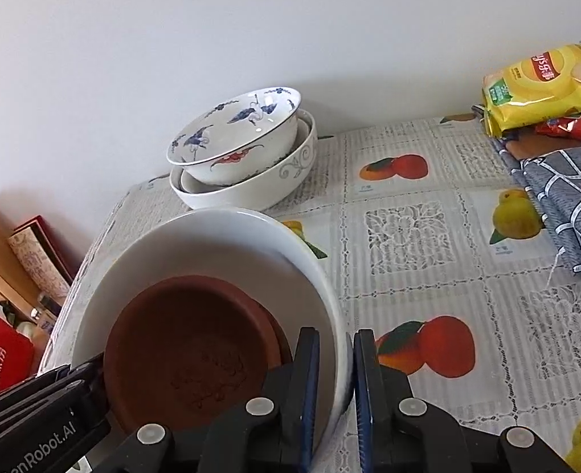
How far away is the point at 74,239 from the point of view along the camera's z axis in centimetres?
73.8

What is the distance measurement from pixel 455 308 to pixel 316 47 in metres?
0.384

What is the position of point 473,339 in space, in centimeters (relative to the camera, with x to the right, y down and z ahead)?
(13.7, 7.8, 23.3)

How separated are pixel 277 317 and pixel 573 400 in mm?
220

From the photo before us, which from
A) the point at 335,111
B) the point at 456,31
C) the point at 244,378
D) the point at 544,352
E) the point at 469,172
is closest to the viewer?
the point at 244,378

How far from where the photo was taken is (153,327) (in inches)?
5.10

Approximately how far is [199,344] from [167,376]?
0.019 metres

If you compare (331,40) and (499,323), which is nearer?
(499,323)

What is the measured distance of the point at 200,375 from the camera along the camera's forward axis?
12.9 centimetres

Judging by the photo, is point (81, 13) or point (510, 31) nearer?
point (510, 31)

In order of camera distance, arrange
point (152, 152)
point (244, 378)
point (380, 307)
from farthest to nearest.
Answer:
1. point (152, 152)
2. point (380, 307)
3. point (244, 378)

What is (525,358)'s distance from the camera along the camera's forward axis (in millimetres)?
206

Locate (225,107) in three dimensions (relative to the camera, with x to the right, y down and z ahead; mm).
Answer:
(-97, -186, 481)

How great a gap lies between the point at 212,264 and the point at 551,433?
0.238 m

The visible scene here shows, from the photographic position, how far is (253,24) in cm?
42.5

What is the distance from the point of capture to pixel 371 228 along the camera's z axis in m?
0.345

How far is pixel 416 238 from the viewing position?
0.321 metres

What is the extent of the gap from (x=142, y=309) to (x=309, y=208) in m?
0.287

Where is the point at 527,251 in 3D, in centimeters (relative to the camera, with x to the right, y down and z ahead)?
(21.3, 1.3, 26.6)

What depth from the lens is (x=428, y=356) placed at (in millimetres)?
238

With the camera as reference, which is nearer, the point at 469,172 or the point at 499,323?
the point at 499,323

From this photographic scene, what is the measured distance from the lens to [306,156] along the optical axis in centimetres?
38.4

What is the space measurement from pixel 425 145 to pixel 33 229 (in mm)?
831
